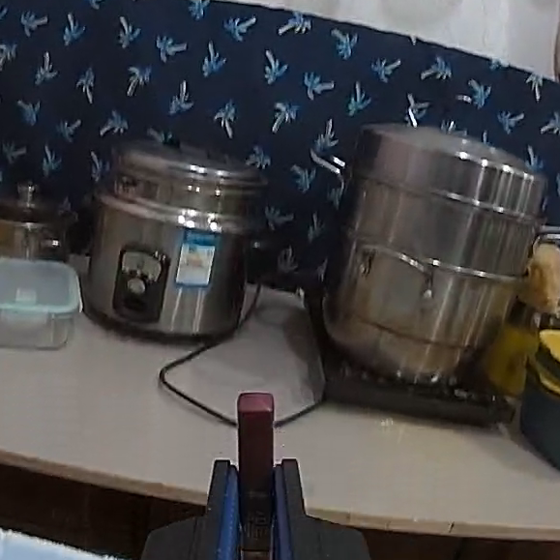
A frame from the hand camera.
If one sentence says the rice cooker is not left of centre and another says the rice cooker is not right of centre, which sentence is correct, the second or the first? the second
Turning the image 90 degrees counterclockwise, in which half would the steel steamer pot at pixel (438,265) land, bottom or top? top
